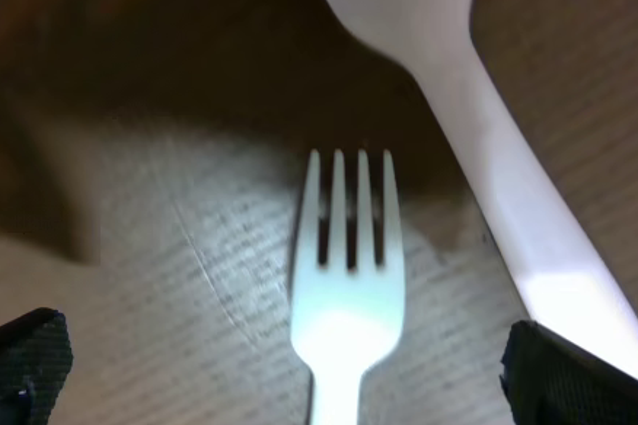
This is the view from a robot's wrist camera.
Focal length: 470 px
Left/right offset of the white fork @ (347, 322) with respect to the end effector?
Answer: right: 1.5 centimetres
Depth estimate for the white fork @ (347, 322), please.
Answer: 11.1 centimetres
